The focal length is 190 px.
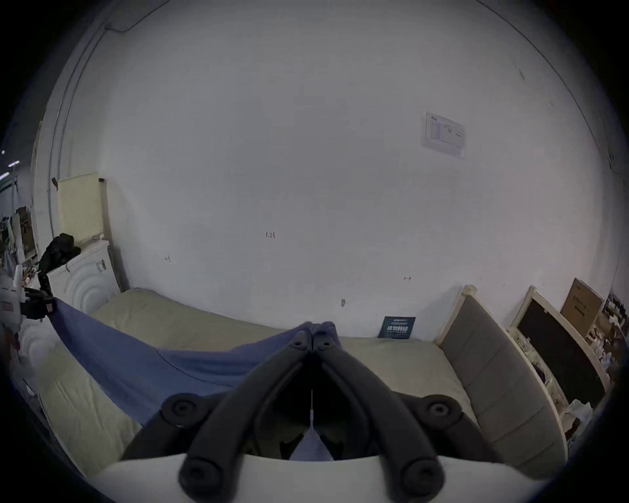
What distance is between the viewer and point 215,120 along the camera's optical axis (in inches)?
22.84

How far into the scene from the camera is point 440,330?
0.822 m

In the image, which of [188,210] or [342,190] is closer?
[342,190]

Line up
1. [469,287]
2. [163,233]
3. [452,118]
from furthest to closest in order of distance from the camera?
[163,233], [469,287], [452,118]

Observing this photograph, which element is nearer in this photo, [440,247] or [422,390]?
[422,390]

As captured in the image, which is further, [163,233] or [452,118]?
[163,233]

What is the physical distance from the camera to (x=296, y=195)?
0.683 m

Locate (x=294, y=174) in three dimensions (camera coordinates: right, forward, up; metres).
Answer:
(-0.075, 0.655, 0.289)

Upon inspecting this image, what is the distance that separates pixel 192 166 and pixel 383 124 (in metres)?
0.810

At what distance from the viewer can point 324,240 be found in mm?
735

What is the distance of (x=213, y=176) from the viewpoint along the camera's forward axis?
0.671 metres

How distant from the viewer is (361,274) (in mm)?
775

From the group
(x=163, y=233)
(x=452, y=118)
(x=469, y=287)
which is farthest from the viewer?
(x=163, y=233)

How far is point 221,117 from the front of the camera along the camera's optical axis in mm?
576

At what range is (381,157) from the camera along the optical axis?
607 millimetres

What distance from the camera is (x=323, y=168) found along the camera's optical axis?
0.641 metres

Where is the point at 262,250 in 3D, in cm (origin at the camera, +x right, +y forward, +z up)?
(-22.1, 76.7, 0.8)

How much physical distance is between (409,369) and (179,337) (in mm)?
1064

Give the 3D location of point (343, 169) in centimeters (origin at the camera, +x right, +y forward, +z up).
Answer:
(10.5, 63.6, 30.4)

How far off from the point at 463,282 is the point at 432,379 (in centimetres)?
49.4

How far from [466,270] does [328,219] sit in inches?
28.90

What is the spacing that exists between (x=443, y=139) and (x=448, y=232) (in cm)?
39.7

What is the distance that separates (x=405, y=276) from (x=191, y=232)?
1.014m
